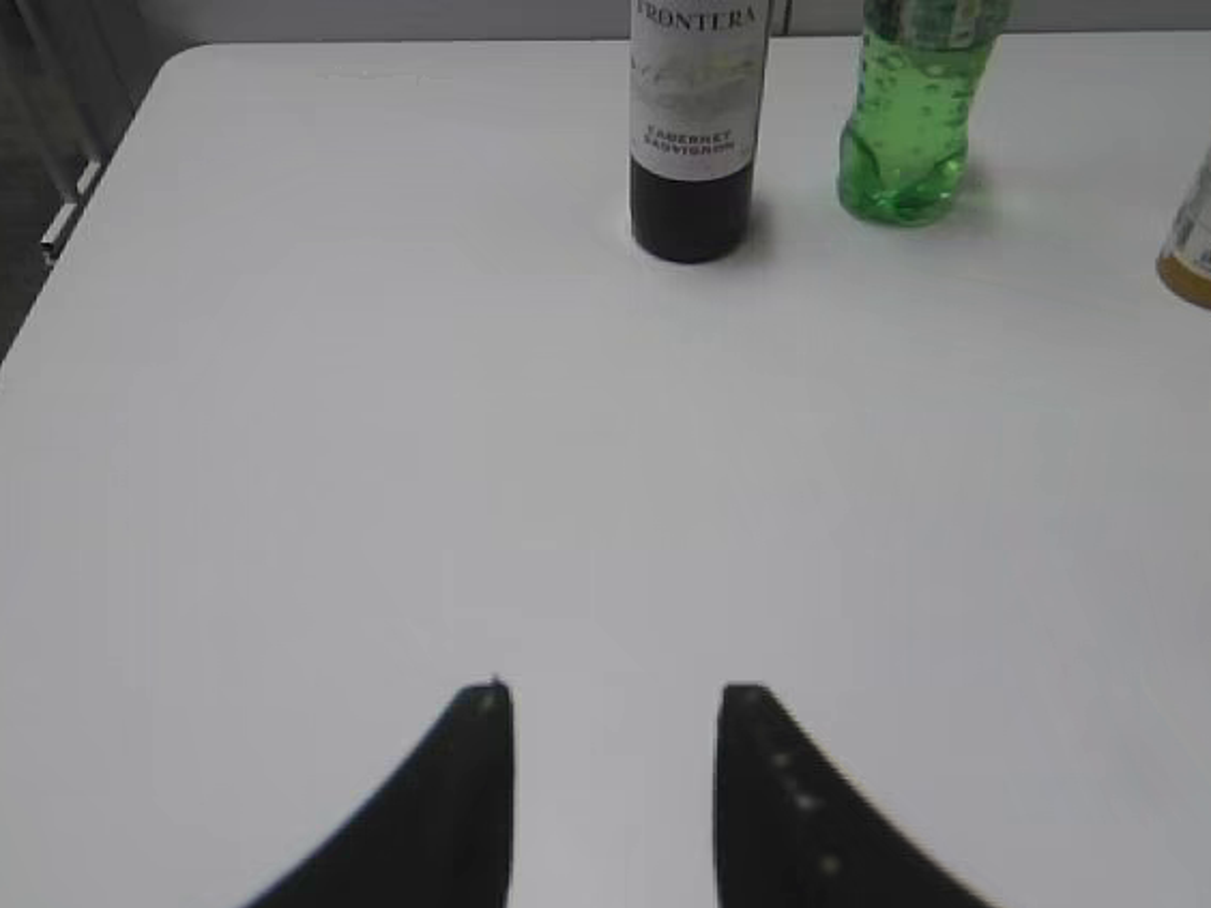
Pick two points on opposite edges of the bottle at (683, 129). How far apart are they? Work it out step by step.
Actual size ≈ 6.1 cm
Edge pixels: (632, 129), (757, 131)
Apparent size = √((757 − 632)² + (131 − 129)²) = 125 px
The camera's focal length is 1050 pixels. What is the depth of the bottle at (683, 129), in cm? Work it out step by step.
Depth = focal length × actual size ÷ apparent size = 1050 × 6.1 ÷ 125 = 51.2 cm
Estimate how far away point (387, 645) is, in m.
0.416
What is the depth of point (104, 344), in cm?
54.3
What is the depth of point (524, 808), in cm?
37.0
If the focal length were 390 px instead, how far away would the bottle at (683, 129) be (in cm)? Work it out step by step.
Depth = focal length × actual size ÷ apparent size = 390 × 6.1 ÷ 125 = 19.0 cm
